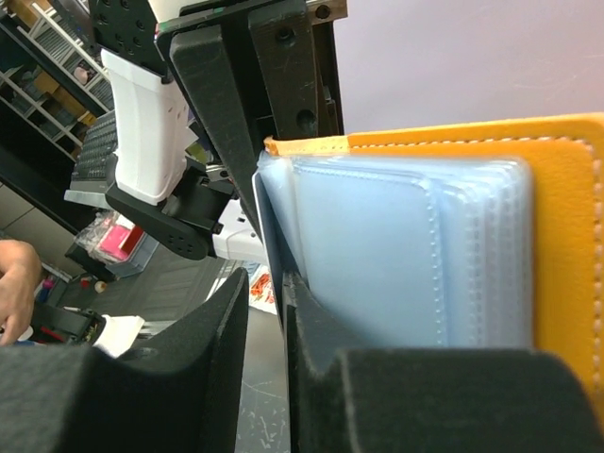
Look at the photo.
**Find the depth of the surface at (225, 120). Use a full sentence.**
From the lens, the surface at (225, 120) is about 16.3 cm away.

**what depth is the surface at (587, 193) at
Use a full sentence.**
From where the picture was taken, the surface at (587, 193) is about 8.4 cm away.

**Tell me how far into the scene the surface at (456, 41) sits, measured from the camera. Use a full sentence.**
From the look of it, the surface at (456, 41) is 53.7 cm from the camera.

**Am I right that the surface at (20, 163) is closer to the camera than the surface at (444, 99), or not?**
nope

